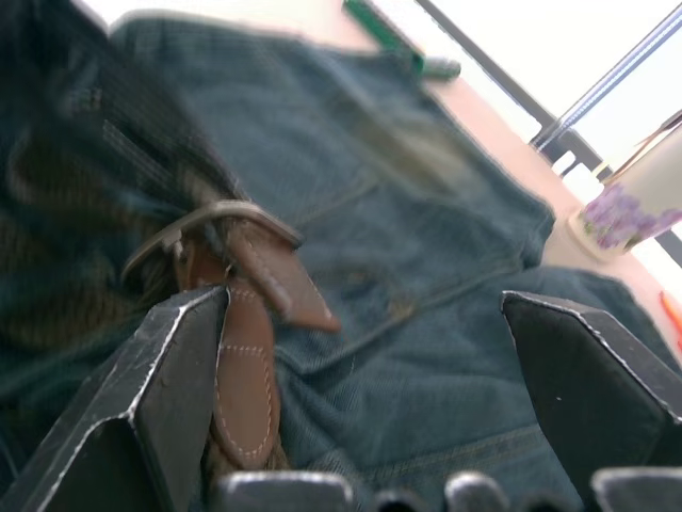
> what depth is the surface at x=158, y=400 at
Approximately 0.063 meters
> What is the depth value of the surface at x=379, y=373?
Approximately 0.201 meters
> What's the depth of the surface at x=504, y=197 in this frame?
Approximately 0.432 meters
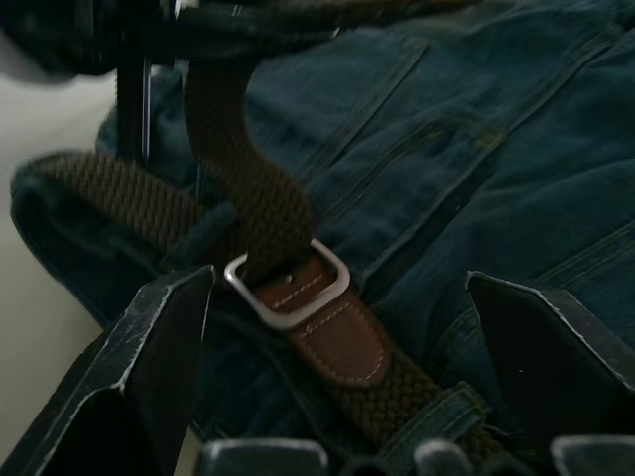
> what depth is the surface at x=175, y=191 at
Approximately 0.163 meters
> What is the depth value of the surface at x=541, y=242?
Approximately 0.183 meters
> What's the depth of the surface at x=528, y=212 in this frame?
Approximately 0.192 meters
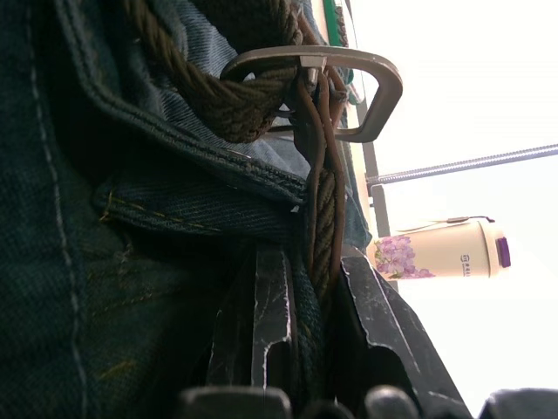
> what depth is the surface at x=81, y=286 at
Approximately 0.065 meters
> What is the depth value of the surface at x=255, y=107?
Approximately 0.084 meters
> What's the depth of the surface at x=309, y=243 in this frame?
Approximately 0.075 meters
